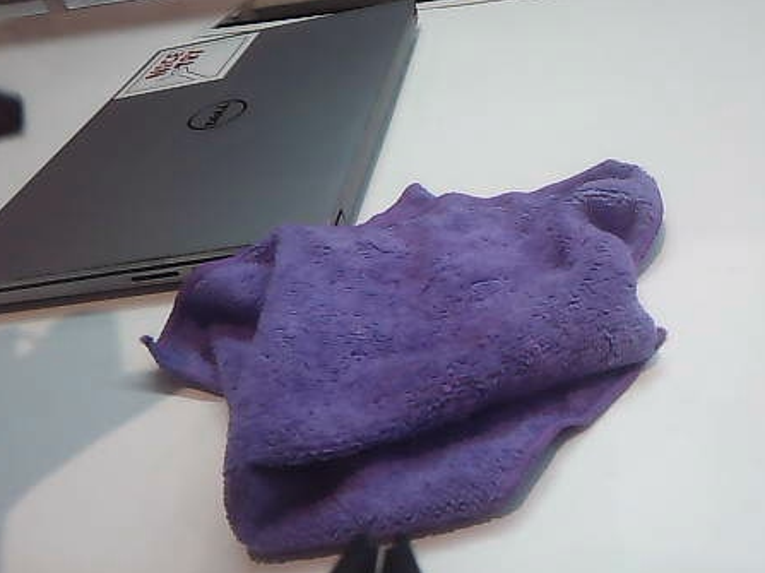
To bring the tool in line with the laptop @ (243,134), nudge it left.
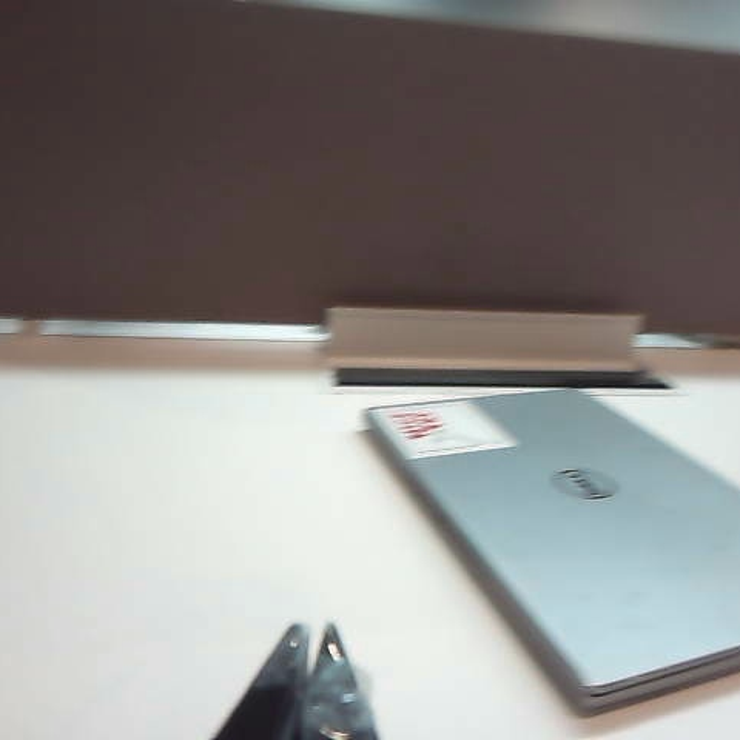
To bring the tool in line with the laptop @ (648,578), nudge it right.
